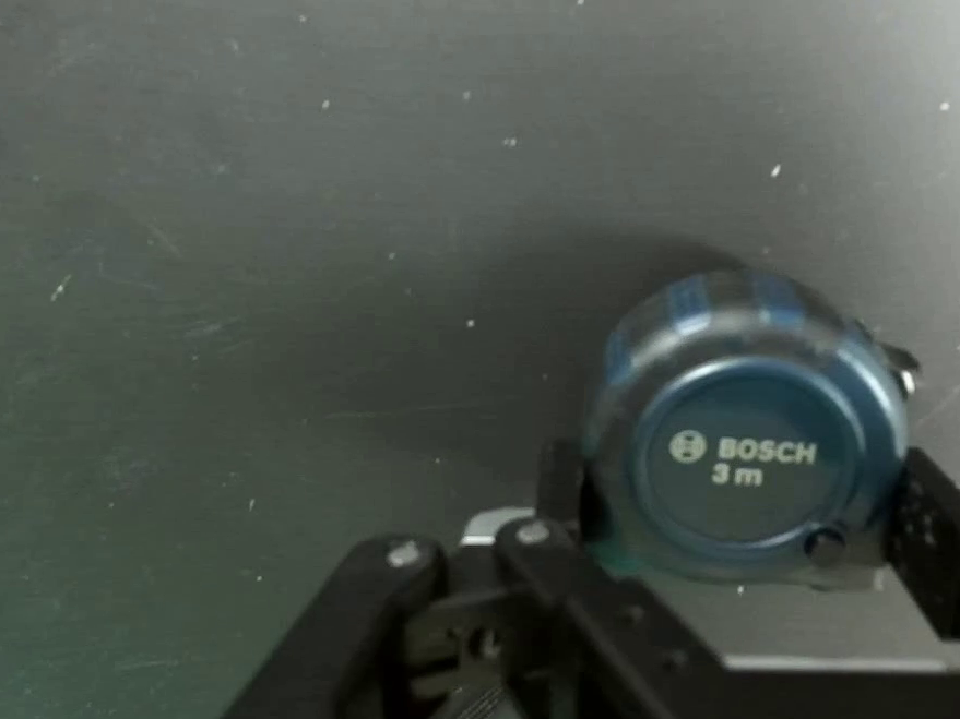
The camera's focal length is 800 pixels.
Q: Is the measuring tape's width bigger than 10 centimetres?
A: No
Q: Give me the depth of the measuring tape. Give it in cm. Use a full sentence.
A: The measuring tape has a depth from the camera of 14.2 centimetres.
